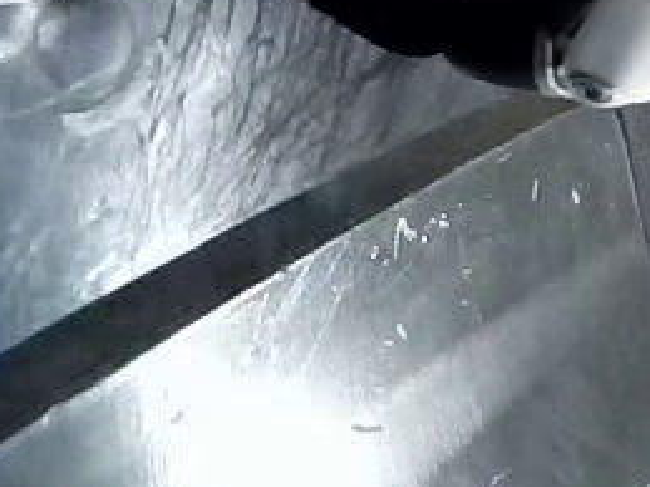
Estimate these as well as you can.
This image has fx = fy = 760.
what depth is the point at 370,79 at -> 10.0cm
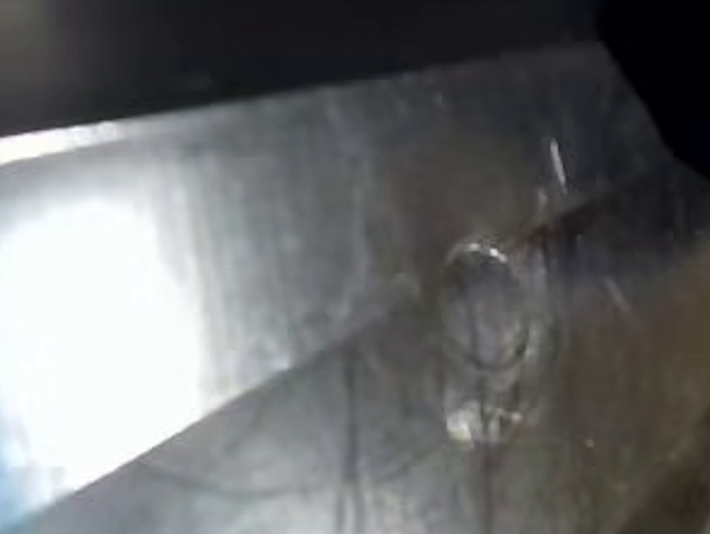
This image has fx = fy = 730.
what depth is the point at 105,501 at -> 11.0cm
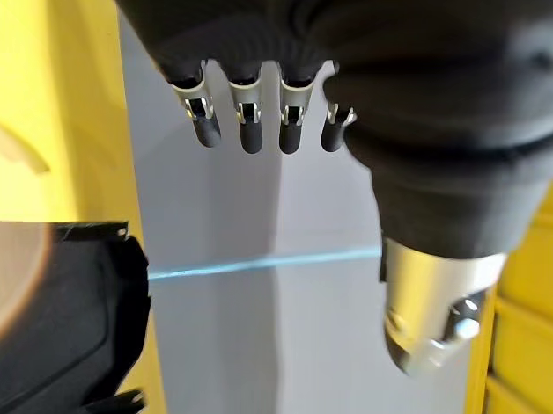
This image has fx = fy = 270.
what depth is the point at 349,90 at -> 9.9cm
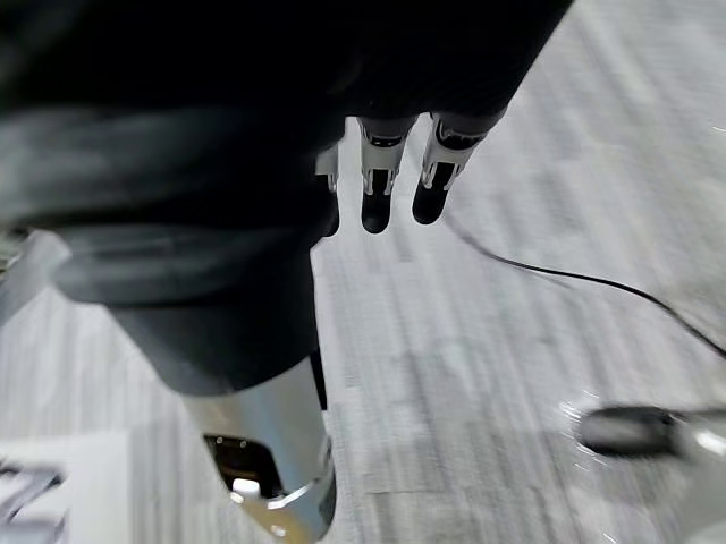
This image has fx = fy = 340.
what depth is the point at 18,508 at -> 76.3cm
